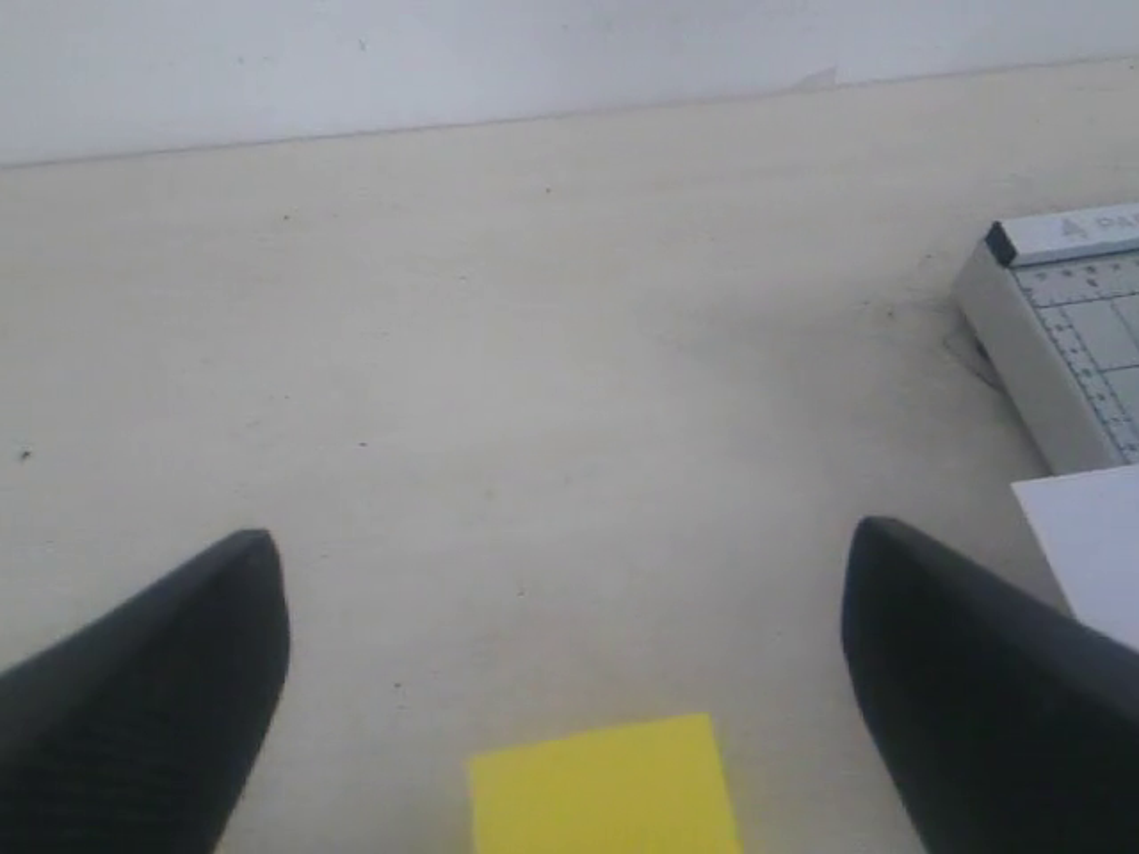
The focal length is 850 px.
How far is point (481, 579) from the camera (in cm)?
29.6
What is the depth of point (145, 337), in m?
0.35
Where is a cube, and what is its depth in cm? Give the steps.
Pixel: (605, 794)
Edge pixels: (470, 783), (725, 783)
Apparent size = 725 − 470 = 255 px
Real size ≈ 6.0 cm
Depth = focal length × real size / apparent size = 850 × 6.0 / 255 = 20.0 cm
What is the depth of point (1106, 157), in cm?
42.3
